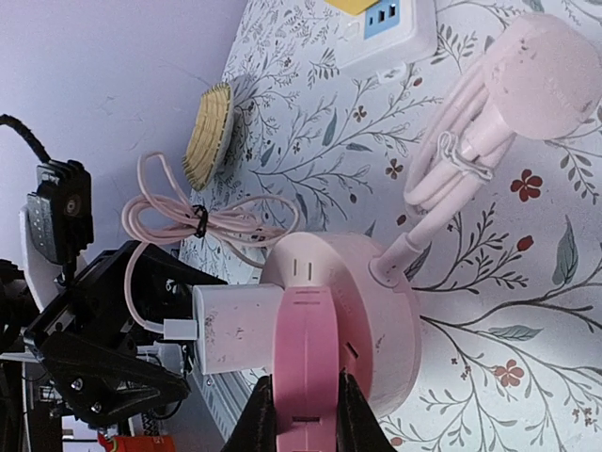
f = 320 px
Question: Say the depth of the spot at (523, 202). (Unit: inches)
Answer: 5 inches.

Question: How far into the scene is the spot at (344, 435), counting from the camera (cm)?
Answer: 6 centimetres.

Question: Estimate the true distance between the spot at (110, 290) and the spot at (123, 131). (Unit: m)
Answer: 0.49 metres.

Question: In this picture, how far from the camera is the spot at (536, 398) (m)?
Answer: 0.11 metres.

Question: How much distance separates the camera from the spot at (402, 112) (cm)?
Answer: 21 centimetres.

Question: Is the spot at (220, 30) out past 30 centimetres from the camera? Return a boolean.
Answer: True

